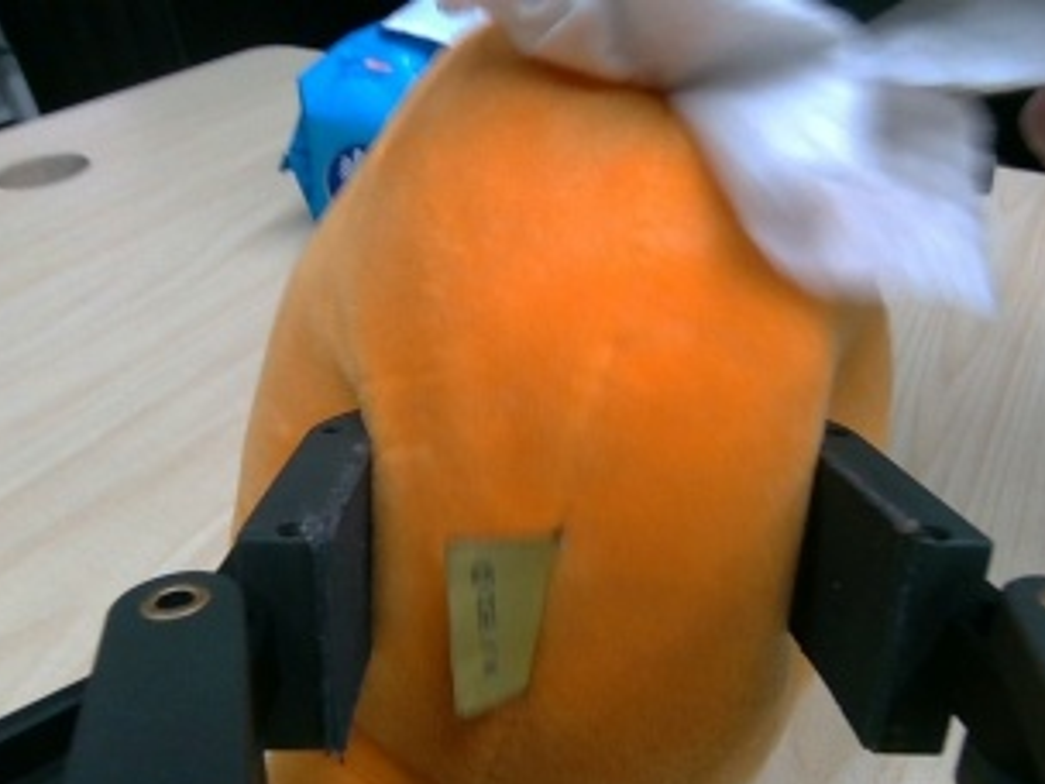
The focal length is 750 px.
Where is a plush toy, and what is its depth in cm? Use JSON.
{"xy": [596, 373], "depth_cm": 8.8}
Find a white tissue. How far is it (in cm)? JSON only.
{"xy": [833, 122], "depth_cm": 9.5}
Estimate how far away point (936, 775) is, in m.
0.151
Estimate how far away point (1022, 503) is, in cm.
20.5
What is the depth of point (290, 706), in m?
0.072
